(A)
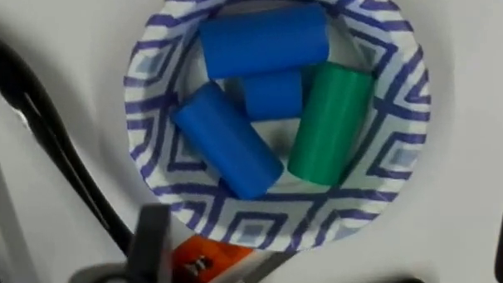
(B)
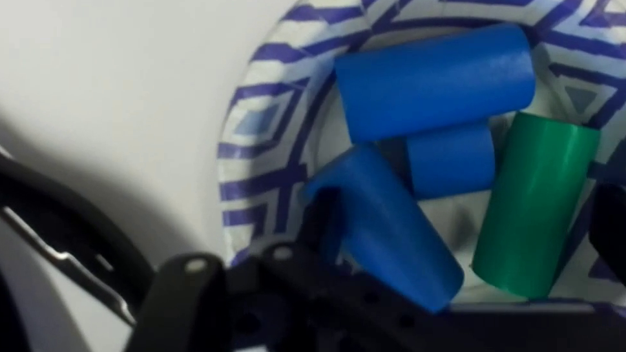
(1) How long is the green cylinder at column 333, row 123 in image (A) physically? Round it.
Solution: Approx. 6 cm
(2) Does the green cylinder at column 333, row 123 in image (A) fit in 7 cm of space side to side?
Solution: Yes
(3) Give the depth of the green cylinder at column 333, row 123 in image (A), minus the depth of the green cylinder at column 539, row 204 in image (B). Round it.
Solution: 15 cm
